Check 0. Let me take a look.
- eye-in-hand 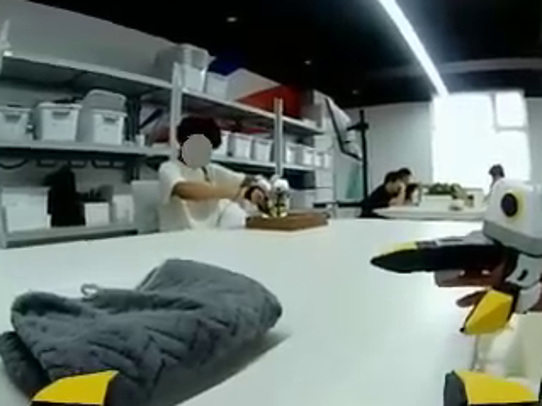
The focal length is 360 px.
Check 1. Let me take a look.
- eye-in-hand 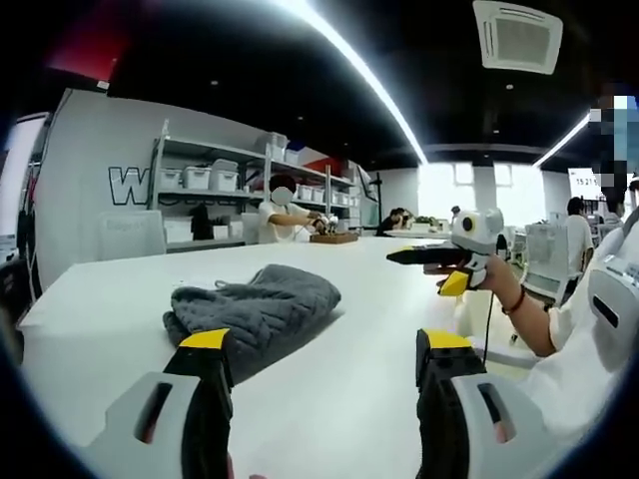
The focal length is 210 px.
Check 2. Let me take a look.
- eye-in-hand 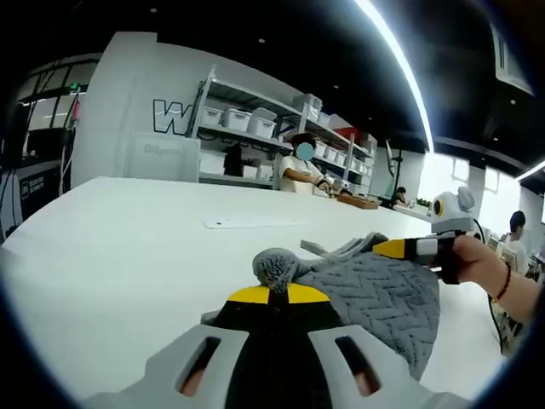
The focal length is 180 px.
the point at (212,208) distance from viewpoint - 0.32 m.
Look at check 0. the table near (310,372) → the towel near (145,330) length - 0.15 m.
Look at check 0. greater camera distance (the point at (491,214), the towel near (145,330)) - The point at (491,214).
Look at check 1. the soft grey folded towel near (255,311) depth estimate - 0.24 m.
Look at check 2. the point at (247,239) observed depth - 0.25 m.
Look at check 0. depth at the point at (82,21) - 2.55 m.
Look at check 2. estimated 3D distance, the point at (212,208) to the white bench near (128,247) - 0.19 m.
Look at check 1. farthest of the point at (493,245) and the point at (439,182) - The point at (439,182).
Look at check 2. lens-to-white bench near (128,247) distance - 0.14 m.
